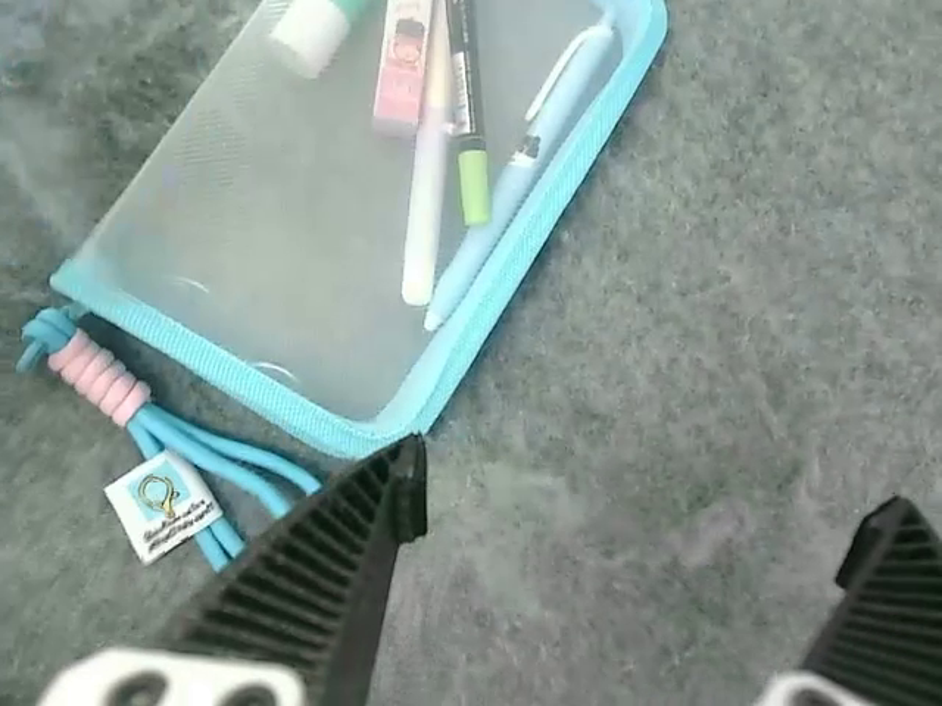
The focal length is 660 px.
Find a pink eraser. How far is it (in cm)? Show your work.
Pixel: (402, 66)
Opposite edges: (379, 63), (422, 67)
Size in the image = √((422 − 379)² + (67 − 63)²) = 43 px
True size ≈ 1.5 cm
Distance from the camera = focal length × true size ÷ size in the image = 660 × 1.5 ÷ 43 = 23.0 cm
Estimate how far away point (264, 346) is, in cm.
23.3
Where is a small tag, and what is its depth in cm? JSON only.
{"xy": [162, 503], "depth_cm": 22.5}
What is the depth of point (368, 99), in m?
0.242
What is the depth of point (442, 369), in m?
0.230
